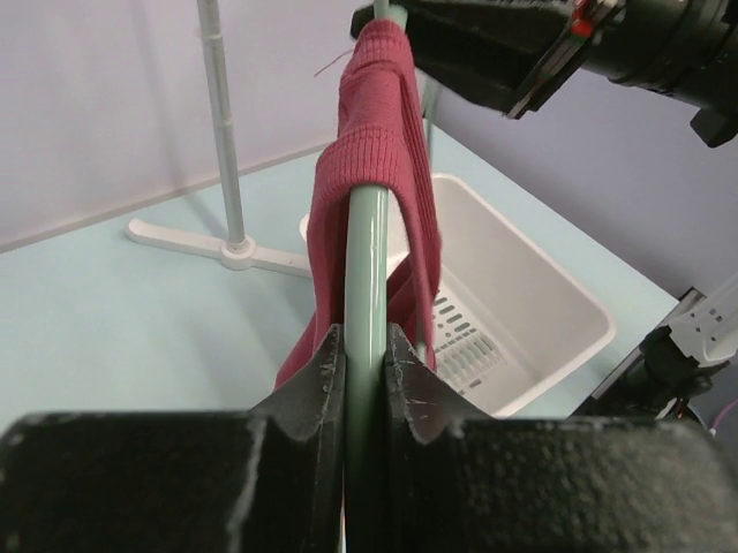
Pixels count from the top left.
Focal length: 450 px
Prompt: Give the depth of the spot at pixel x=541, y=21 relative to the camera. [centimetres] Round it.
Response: That's 18cm.

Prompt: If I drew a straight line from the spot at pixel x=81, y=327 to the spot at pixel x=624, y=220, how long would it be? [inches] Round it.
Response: That's roughly 39in.

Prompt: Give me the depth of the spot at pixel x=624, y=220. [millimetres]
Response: 912mm or so.

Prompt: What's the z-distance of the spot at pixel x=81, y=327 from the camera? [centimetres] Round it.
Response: It's roughly 62cm from the lens.

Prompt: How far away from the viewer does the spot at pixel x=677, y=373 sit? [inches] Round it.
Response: About 22in.

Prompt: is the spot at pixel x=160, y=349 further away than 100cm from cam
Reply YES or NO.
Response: NO

